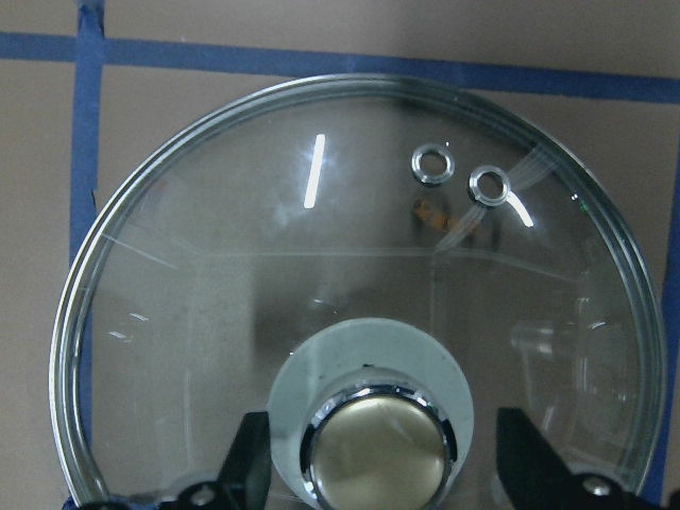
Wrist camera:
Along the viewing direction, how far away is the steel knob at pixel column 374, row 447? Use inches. The camera is 5.4 inches from the steel knob at pixel column 374, row 447.
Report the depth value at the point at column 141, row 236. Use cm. It's 19.5 centimetres away.
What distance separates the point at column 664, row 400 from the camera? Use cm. That's 20.6 centimetres.
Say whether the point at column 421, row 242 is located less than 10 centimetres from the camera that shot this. No.
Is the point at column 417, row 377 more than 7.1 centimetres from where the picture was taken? Yes.
